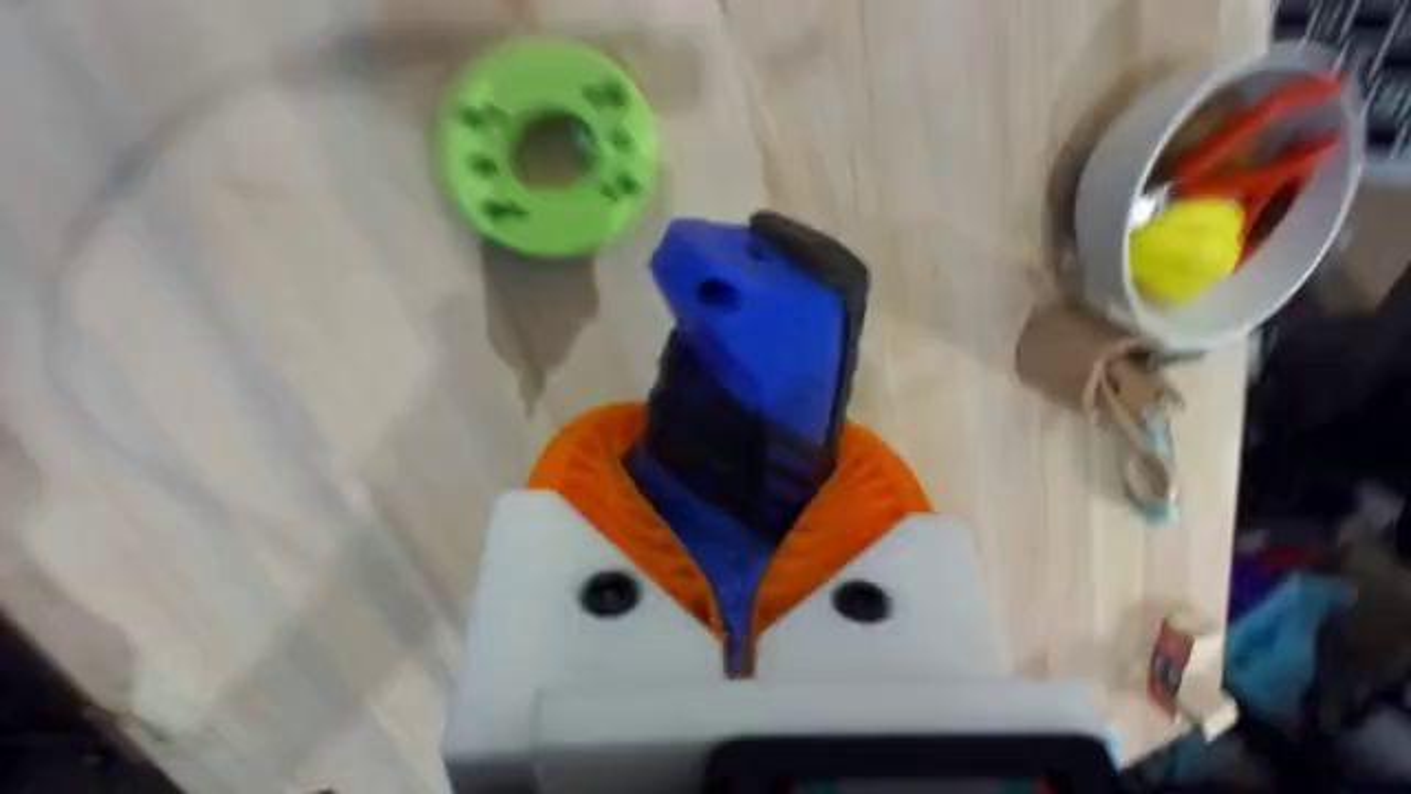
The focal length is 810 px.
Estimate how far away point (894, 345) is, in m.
0.453
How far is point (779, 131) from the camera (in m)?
0.381
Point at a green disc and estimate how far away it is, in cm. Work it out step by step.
Position in the image: (541, 91)
Edge pixels: (483, 57), (611, 237)
Apparent span = √((611 − 483)² + (237 − 57)²) = 221 px
Real span ≈ 8.6 cm
Distance = focal length × real span / apparent span = 810 × 8.6 / 221 = 31.5 cm
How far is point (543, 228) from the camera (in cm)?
34.0
